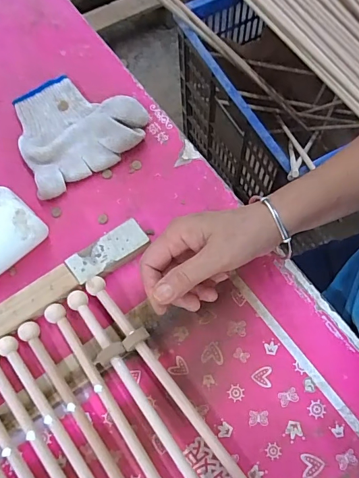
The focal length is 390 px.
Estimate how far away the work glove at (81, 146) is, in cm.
43.3
